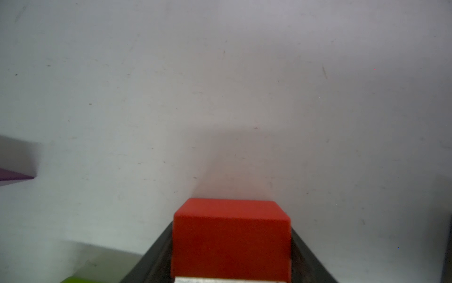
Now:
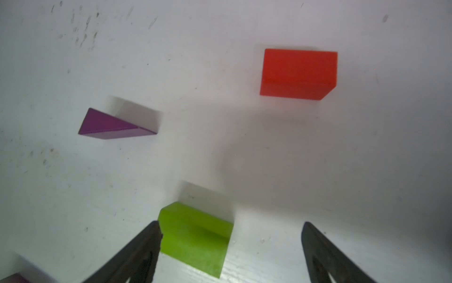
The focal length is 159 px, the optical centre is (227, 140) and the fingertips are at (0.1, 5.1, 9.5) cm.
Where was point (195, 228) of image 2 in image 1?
out of view
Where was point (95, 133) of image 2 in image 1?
out of view
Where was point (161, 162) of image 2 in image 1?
[44, 219]
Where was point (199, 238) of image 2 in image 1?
out of view
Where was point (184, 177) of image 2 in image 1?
[80, 237]
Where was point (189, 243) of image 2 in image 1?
out of view
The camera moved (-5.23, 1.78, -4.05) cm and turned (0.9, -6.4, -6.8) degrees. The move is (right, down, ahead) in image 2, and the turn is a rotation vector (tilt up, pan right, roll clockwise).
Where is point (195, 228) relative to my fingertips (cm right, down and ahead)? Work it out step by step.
Match in image 1: out of view, so can't triangulate
Depth ~ 12.8 cm
Right of the camera ~ -2.6 cm
Down from the camera ~ 6.6 cm
Offset = (right, down, depth) - fingertips = (-2.6, 6.6, 12.8) - (0.1, 5.1, 9.5) = (-2.7, 1.5, 3.3) cm
If I closed now, would that point be between the fingertips? no
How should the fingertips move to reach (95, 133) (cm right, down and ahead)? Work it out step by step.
Match in image 1: out of view, so can't triangulate
Depth ~ 15.1 cm
Right of the camera = (x - centre x) * depth / focal length = (95 - 227) * 15.1 / 159 = -12.5 cm
Down from the camera = (y - centre y) * depth / focal length = (133 - 140) * 15.1 / 159 = -0.7 cm
Offset = (right, down, depth) - fingertips = (-12.5, -0.7, 15.1) - (0.1, 5.1, 9.5) = (-12.6, -5.8, 5.6) cm
If I closed now, would that point be between the fingertips? no
